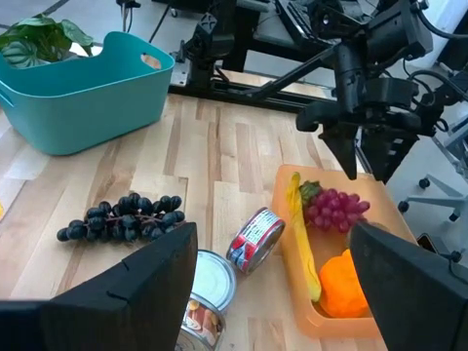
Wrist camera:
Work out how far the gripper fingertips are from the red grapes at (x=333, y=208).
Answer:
39.4 cm in a straight line.
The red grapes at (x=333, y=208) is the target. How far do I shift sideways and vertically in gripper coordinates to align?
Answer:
You'd move 12.1 cm to the right and 15.2 cm down.
